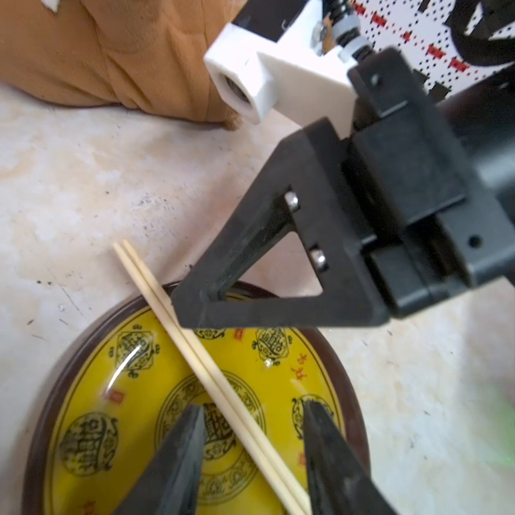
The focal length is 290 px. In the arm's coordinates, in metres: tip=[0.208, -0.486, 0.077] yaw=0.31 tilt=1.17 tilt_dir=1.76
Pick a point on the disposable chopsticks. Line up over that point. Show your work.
Disposable chopsticks: pixel (217, 390)
Going straight down, the gripper lands at: (218, 447)
Offset right in the picture ≈ -0.005 m
Offset up in the picture ≈ 0.020 m
Picture right, in the arm's axes = (cos(yaw), sin(yaw)) = (cos(0.31), sin(0.31)) = (0.952, 0.305)
Picture up, in the arm's axes = (-sin(yaw), cos(yaw)) = (-0.305, 0.952)
Move = offset right · picture right + offset up · picture up = -0.005 · (0.952, 0.305) + 0.020 · (-0.305, 0.952) = (-0.011, 0.018) m
Target = tip + move = (0.208, -0.486) + (-0.011, 0.018) = (0.197, -0.468) m
Length of the move = √((-0.011)² + 0.018²) = 0.021 m
Lined up before the move (within 0.02 m)? 0.021 ≥ 0.02, so no
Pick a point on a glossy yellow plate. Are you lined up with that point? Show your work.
Glossy yellow plate: pixel (141, 393)
Going straight down, the gripper lands at: (218, 447)
Offset right in the picture ≈ -0.040 m
Offset up in the picture ≈ 0.020 m
Picture right, in the arm's axes = (cos(yaw), sin(yaw)) = (cos(0.31), sin(0.31)) = (0.952, 0.305)
Picture up, in the arm's axes = (-sin(yaw), cos(yaw)) = (-0.305, 0.952)
Move = offset right · picture right + offset up · picture up = -0.040 · (0.952, 0.305) + 0.020 · (-0.305, 0.952) = (-0.044, 0.007) m
Target = tip + move = (0.208, -0.486) + (-0.044, 0.007) = (0.164, -0.479) m
Length of the move = √((-0.044)² + 0.007²) = 0.045 m
Lined up (within 0.02 m)? 0.045 ≥ 0.02, so no
